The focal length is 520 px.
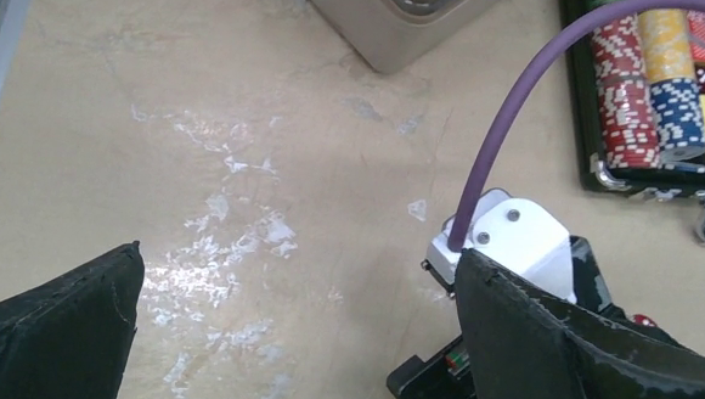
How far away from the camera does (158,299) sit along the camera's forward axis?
14.62 inches

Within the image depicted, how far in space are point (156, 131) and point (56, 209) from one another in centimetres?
9.2

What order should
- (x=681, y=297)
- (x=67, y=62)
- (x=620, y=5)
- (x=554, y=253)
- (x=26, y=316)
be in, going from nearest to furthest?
(x=26, y=316), (x=620, y=5), (x=554, y=253), (x=67, y=62), (x=681, y=297)

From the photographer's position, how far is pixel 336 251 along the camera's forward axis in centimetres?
39.8

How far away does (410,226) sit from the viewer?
1.349ft

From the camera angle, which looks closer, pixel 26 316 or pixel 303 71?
pixel 26 316

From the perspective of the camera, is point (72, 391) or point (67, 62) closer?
point (72, 391)

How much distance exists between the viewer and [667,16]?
0.436 m

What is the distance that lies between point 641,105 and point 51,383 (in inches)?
17.14

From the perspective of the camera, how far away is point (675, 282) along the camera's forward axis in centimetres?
43.2

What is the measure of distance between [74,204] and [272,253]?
152mm

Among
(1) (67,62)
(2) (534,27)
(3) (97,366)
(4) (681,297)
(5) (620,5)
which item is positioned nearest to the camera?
(3) (97,366)

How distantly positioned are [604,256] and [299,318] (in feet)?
0.813

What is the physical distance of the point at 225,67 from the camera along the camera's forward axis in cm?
42.0

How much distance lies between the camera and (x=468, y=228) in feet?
0.810

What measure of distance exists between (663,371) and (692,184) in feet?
1.357

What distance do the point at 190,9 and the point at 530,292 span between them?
40.5 centimetres

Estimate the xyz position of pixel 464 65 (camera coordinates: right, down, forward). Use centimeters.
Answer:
(9.7, -11.7, 45.2)

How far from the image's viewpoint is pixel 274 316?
1.249 ft

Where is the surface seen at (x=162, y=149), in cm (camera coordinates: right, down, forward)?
(-14.8, -3.9, 39.7)

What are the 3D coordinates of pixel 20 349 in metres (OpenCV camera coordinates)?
(-0.055, 0.025, 0.084)

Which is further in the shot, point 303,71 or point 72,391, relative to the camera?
point 303,71

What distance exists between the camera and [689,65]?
1.404 feet
